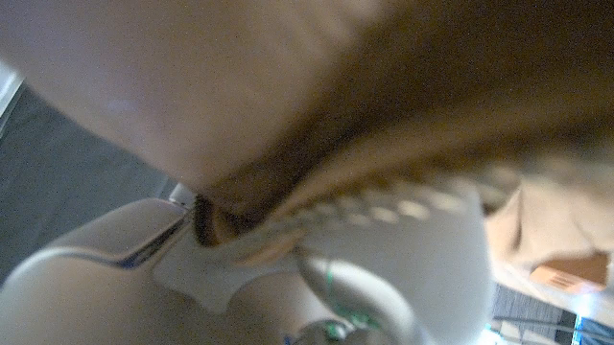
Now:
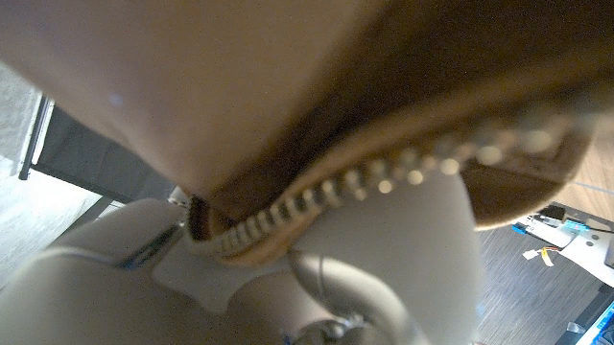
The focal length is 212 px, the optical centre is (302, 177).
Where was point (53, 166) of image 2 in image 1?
out of view
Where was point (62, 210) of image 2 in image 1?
out of view
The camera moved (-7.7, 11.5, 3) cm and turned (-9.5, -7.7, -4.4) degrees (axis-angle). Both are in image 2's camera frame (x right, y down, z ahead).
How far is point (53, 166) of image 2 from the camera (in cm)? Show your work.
In image 1: out of view, so can't triangulate
Depth ≈ 77.9 cm
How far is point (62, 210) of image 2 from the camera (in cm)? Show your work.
In image 1: out of view, so can't triangulate
Depth ≈ 123.3 cm
